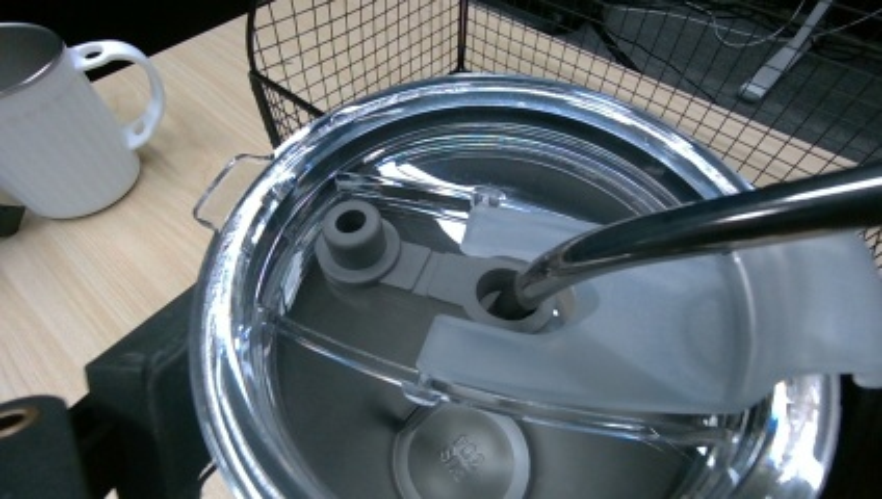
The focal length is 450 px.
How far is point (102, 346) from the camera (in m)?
0.27
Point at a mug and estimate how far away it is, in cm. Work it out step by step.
Position in the image: (63, 125)
Opposite edges: (82, 44), (82, 217)
Span in pixels = 217 − 44 = 173 px
True span ≈ 11.6 cm
Depth = focal length × true span / span in pixels = 450 × 11.6 / 173 = 30.2 cm
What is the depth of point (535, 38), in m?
0.48
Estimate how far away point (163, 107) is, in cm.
33.7
